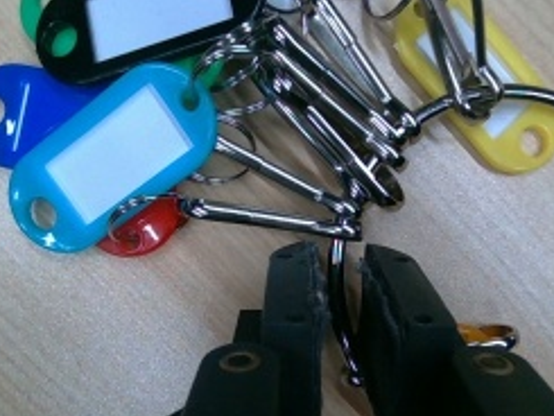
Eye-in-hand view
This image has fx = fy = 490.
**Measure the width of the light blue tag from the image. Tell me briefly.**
It's about 2.0 centimeters across.

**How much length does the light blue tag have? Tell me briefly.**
Approximately 4.7 centimeters.

